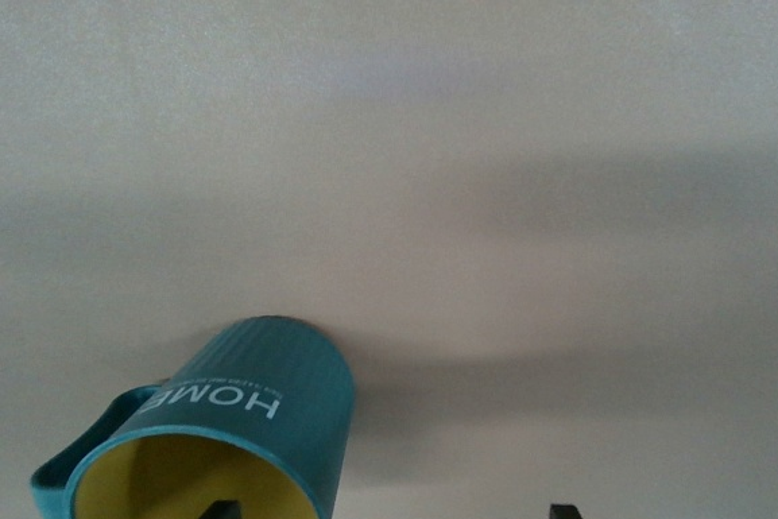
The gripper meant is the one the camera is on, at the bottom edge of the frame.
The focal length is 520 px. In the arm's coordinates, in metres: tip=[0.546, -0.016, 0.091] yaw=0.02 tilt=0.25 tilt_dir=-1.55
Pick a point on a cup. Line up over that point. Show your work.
Cup: pixel (247, 425)
Where the gripper would land: (409, 379)
Error right in the image ≈ -0.047 m
Error up in the image ≈ 0.028 m, after correcting for the viewing angle (in raw pixels, the point is below the landing spot)
Image right, in the arm's axes = (cos(yaw), sin(yaw)) = (cos(0.02), sin(0.02)) = (1.000, 0.020)
Image up, in the arm's axes = (-sin(yaw), cos(yaw)) = (-0.020, 1.000)
Move = error right × image right + error up × image up = -0.047 × (1.000, 0.020) + 0.028 × (-0.020, 1.000) = (-0.048, 0.027) m
Target = tip + move = (0.546, -0.016) + (-0.048, 0.027) = (0.498, 0.011) m
Length of the move = √((-0.048)² + 0.027²) = 0.055 m
Lined up before the move (within 0.02 m)? 0.055 ≥ 0.02, so no
